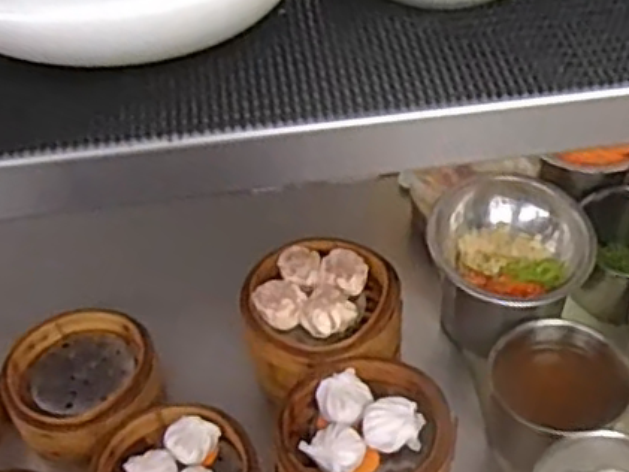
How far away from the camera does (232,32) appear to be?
1.106ft

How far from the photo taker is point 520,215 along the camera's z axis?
0.84 meters

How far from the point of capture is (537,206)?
2.747 feet

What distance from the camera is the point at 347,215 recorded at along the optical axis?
3.795 feet

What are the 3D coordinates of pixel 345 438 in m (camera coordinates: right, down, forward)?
(0.026, 0.164, 0.677)

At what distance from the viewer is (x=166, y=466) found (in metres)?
0.73

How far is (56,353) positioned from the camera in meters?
0.87

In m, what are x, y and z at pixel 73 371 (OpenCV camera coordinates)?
(-0.244, 0.140, 0.872)

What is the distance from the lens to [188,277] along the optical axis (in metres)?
1.14

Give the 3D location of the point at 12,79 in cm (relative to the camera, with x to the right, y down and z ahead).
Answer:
(-12.0, -6.0, 35.6)

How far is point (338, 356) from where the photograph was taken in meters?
0.75

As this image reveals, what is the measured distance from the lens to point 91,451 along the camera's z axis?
0.78 m
